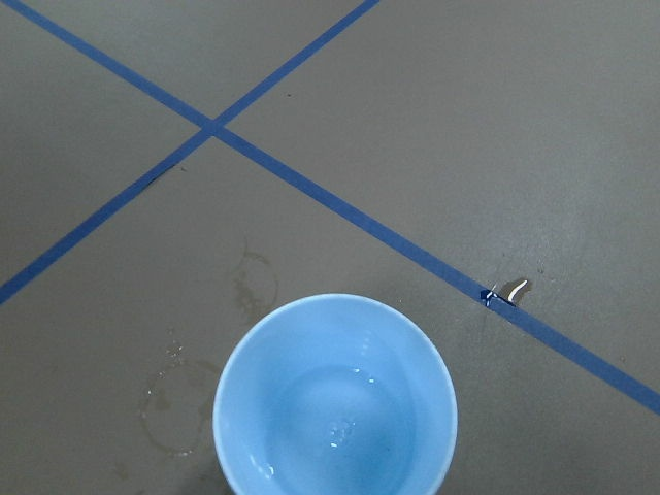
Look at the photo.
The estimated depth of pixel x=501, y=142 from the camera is 31.3cm.
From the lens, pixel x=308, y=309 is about 17.7cm away.
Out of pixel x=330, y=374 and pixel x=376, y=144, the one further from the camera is pixel x=376, y=144.
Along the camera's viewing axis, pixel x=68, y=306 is 25.7cm out.
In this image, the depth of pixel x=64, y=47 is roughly 36.6cm.
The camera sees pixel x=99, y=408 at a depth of 23.0cm.
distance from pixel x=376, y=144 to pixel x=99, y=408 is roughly 22.0cm
